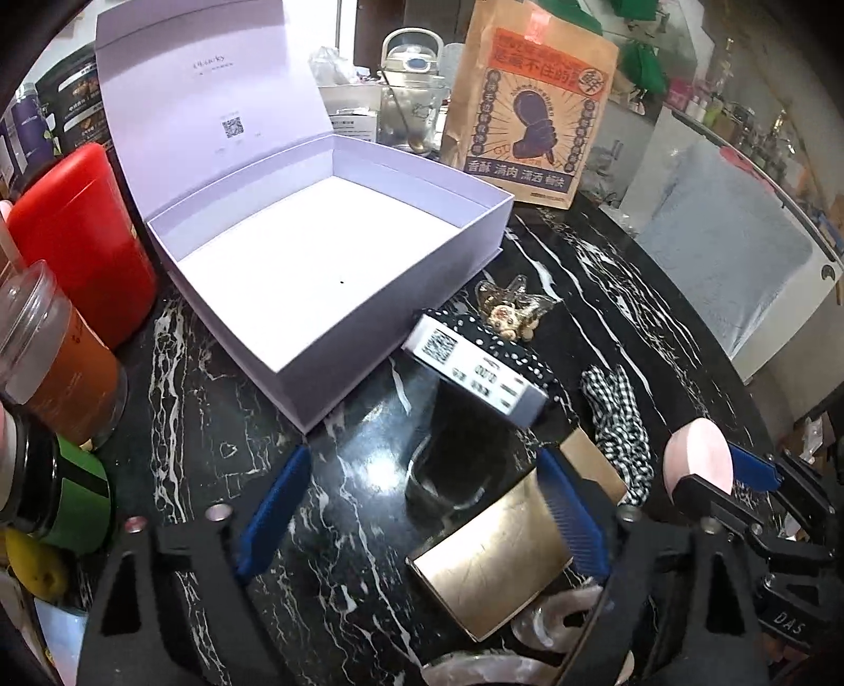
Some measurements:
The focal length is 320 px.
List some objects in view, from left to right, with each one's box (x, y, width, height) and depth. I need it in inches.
1. lavender gift box: [96, 0, 417, 432], 9.6 in
2. gold box: [407, 470, 164, 172], 4.1 in
3. small plastic wrapped trinket: [475, 274, 81, 68], 7.4 in
4. black white checkered scrunchie: [581, 365, 73, 141], 6.0 in

